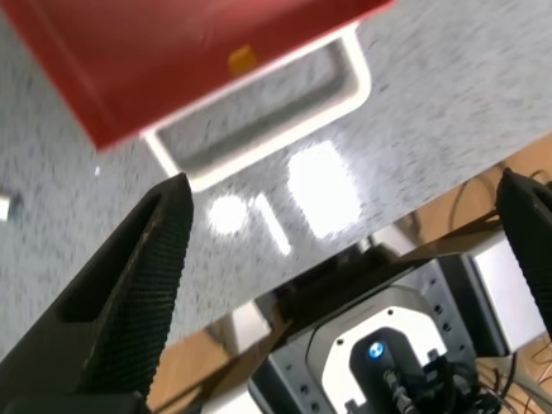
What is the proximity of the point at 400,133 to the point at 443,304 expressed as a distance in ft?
0.71

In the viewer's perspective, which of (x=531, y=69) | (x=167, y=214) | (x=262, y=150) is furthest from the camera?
(x=531, y=69)

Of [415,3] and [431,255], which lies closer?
[415,3]

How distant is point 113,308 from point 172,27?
243mm

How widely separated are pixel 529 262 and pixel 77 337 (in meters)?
0.10

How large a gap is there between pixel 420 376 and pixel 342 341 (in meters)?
0.11

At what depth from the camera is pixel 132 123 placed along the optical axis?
28.5cm

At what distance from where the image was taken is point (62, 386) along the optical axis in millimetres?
64

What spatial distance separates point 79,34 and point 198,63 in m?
0.07

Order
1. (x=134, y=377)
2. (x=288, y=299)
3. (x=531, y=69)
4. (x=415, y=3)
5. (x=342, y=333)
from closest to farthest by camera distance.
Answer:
(x=134, y=377), (x=415, y=3), (x=531, y=69), (x=342, y=333), (x=288, y=299)

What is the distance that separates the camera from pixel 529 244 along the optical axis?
96 millimetres

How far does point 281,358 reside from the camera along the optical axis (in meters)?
0.42

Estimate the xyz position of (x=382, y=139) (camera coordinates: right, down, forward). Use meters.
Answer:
(0.087, -0.054, 0.323)

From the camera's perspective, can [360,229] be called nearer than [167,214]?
No

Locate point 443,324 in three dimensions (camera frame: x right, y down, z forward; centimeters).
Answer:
(18.7, 13.1, 43.9)

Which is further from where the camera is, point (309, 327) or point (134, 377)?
point (309, 327)

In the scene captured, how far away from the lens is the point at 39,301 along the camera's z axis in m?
0.31

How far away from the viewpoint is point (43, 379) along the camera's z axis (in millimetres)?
66

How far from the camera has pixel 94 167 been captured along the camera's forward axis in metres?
0.29

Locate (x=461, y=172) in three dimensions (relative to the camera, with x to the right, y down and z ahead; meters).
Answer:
(0.162, -0.030, 0.344)

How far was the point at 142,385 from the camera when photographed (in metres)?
0.09

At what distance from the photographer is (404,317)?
1.363ft

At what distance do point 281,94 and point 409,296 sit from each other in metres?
0.26
